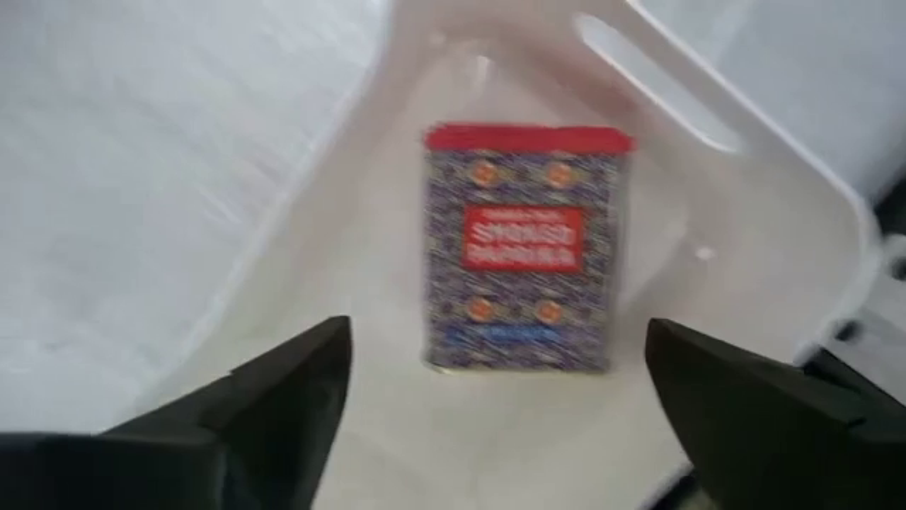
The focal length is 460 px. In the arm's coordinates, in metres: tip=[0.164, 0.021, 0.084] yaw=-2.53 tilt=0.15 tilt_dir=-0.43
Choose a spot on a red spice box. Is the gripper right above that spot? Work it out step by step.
Red spice box: at (524, 179)
Spot straight below the gripper: (501, 289)
Offset right in the image ≈ 0.006 m
Offset up in the image ≈ 0.035 m
Image right, in the arm's axes = (cos(yaw), sin(yaw)) = (cos(-2.53), sin(-2.53)) = (-0.819, -0.574)
Image up, in the arm's axes = (-sin(yaw), cos(yaw)) = (0.574, -0.819)
Move = offset right * image right + offset up * image up = 0.006 * (-0.819, -0.574) + 0.035 * (0.574, -0.819) = (0.015, -0.032) m
Goal = tip + move = (0.164, 0.021) + (0.015, -0.032) = (0.179, -0.011) m
Distance to move = sqrt(0.015^2 + (-0.032)^2) = 0.035 m
Lined up (within 0.02 m)? 0.035 >= 0.02, so no
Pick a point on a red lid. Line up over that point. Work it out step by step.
Red lid: at (450, 136)
Spot straight below the gripper: (501, 289)
Offset right in the image ≈ -0.016 m
Offset up in the image ≈ 0.047 m
Image right, in the arm's axes = (cos(yaw), sin(yaw)) = (cos(-2.53), sin(-2.53)) = (-0.819, -0.574)
Image up, in the arm's axes = (-sin(yaw), cos(yaw)) = (0.574, -0.819)
Move = offset right * image right + offset up * image up = -0.016 * (-0.819, -0.574) + 0.047 * (0.574, -0.819) = (0.040, -0.029) m
Goal = tip + move = (0.164, 0.021) + (0.040, -0.029) = (0.204, -0.008) m
Distance to move = sqrt(0.040^2 + (-0.029)^2) = 0.049 m
Lined up before the move (within 0.02 m)? 0.049 >= 0.02, so no
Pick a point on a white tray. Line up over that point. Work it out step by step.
White tray: at (753, 242)
Spot straight below the gripper: (501, 289)
Offset right in the image ≈ 0.104 m
Offset up in the image ≈ 0.008 m
Image right, in the arm's axes = (cos(yaw), sin(yaw)) = (cos(-2.53), sin(-2.53)) = (-0.819, -0.574)
Image up, in the arm's axes = (-sin(yaw), cos(yaw)) = (0.574, -0.819)
Move = offset right * image right + offset up * image up = 0.104 * (-0.819, -0.574) + 0.008 * (0.574, -0.819) = (-0.081, -0.066) m
Goal = tip + move = (0.164, 0.021) + (-0.081, -0.066) = (0.083, -0.045) m
Distance to move = sqrt((-0.081)^2 + (-0.066)^2) = 0.104 m
Lined up before the move (within 0.02 m)? 0.104 >= 0.02, so no
